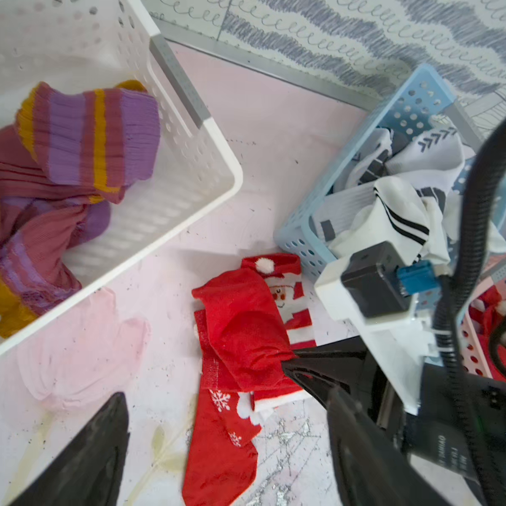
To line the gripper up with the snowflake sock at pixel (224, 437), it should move 0.4 cm to the left and 20.2 cm down.
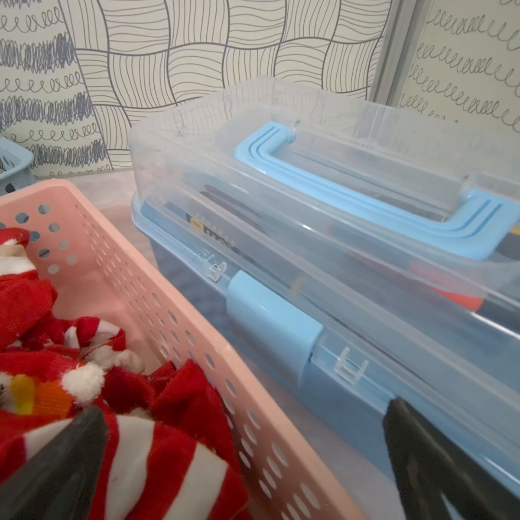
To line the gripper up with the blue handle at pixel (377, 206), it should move 5.6 cm to the right and 5.0 cm up.
